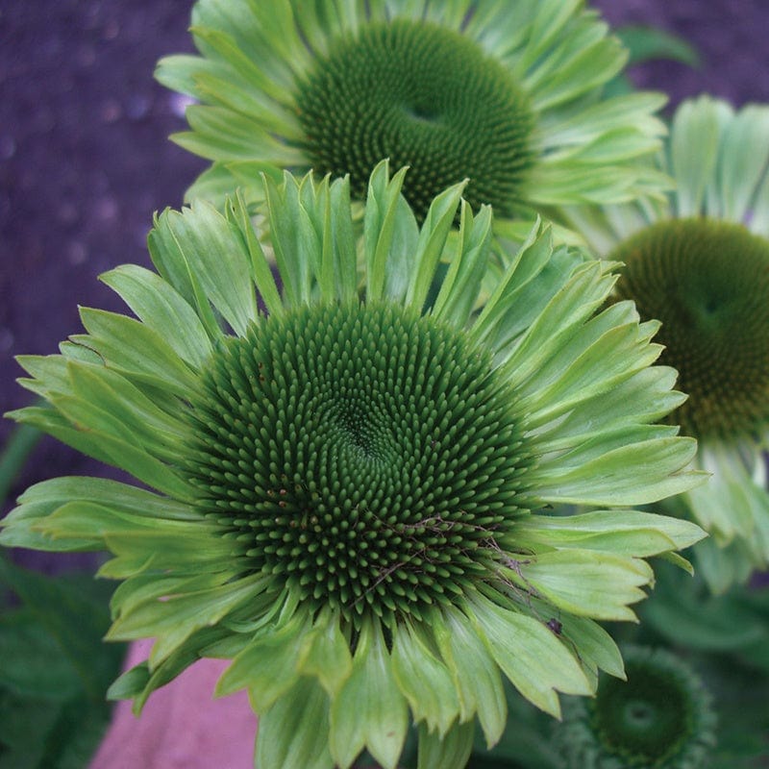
Find the distance between the pale green petal near 608,533 and the camera. Give it in inches. No need to be exact.

Around 6 inches

Find the distance between the disc floret near 358,458 and the camera. Give it in inches. No need to be exact.

Around 7 inches

